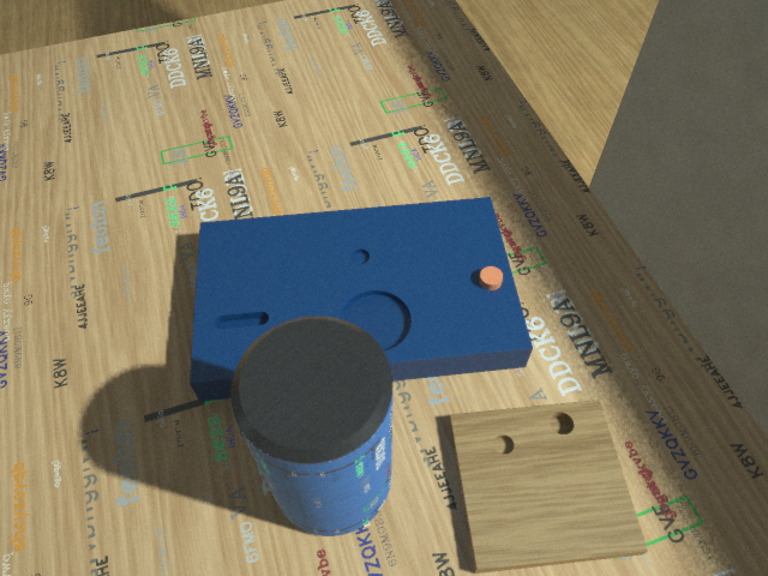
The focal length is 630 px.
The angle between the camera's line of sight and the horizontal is 56°.
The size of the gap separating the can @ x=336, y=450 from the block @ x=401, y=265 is 22 mm.
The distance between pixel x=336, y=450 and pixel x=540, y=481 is 153 mm.
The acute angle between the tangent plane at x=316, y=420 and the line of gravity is 90°.
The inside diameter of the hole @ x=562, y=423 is 14 mm.
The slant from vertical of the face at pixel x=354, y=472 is 0°.
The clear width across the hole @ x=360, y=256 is 12 mm.
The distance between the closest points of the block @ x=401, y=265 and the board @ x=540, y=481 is 29 mm.
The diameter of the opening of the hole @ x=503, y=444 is 12 mm.
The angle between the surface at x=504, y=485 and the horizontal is 0°.
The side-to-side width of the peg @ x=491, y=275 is 14 mm.
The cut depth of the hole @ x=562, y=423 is 8 mm.
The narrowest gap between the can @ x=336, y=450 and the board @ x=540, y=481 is 37 mm.
